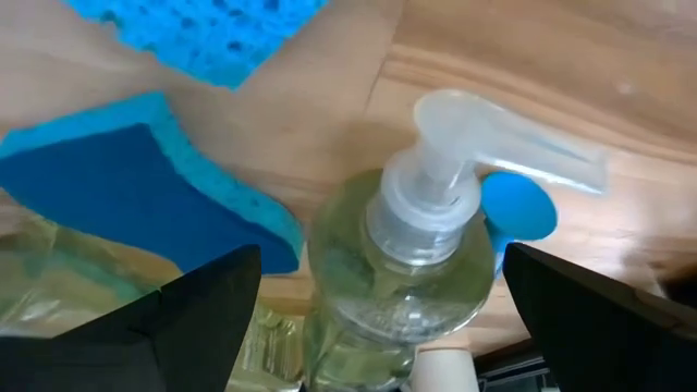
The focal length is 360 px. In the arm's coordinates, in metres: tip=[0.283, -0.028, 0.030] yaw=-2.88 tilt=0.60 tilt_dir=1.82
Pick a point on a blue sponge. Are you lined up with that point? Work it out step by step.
Blue sponge: pixel (130, 196)
Spot straight below the gripper: (388, 256)
Offset right in the image ≈ -0.092 m
Offset up in the image ≈ -0.003 m
Image right, in the arm's axes = (cos(yaw), sin(yaw)) = (cos(-2.88), sin(-2.88)) = (-0.966, -0.259)
Image up, in the arm's axes = (-sin(yaw), cos(yaw)) = (0.259, -0.966)
Move = offset right * image right + offset up * image up = -0.092 * (-0.966, -0.259) + (-0.003) * (0.259, -0.966) = (0.088, 0.027) m
Target = tip + move = (0.283, -0.028) + (0.088, 0.027) = (0.371, -0.001) m
Length of the move = sqrt(0.088^2 + 0.027^2) = 0.092 m
Lined up (within 0.02 m)? 0.092 >= 0.02, so no
